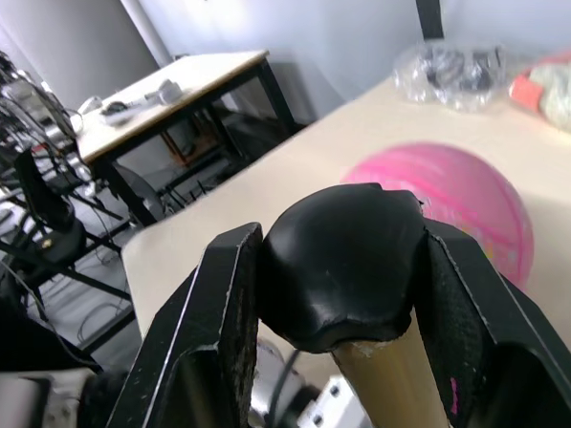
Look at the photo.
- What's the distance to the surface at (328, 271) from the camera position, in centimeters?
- Around 7.6 centimeters.
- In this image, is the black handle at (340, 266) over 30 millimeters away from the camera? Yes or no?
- yes
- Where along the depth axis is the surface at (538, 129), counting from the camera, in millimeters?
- About 486 millimeters from the camera.
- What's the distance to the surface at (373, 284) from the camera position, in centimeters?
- Somewhere near 7.4 centimeters.
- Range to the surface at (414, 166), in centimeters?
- Roughly 27.4 centimeters from the viewpoint.
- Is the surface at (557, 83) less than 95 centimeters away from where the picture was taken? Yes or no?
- yes
